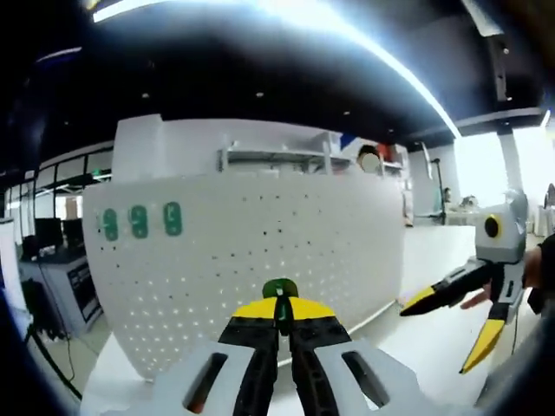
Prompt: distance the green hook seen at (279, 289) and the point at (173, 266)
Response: 17.8 cm.

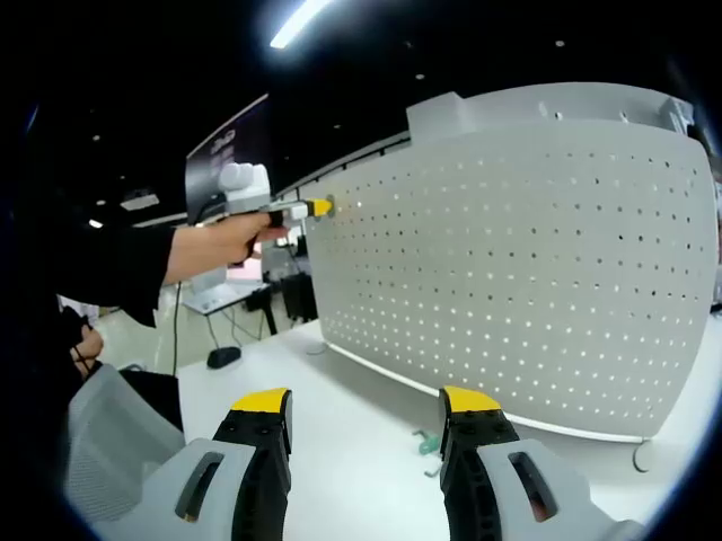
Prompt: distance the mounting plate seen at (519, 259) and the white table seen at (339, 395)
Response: 34.5 cm.

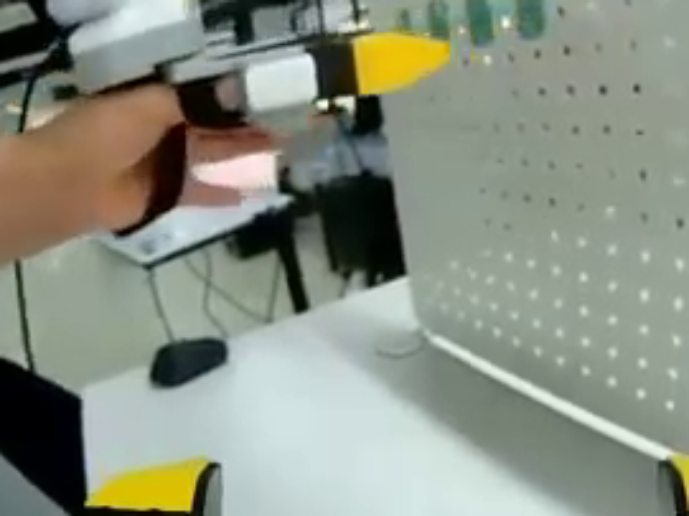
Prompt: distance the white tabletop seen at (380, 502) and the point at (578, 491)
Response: 13.8 cm.

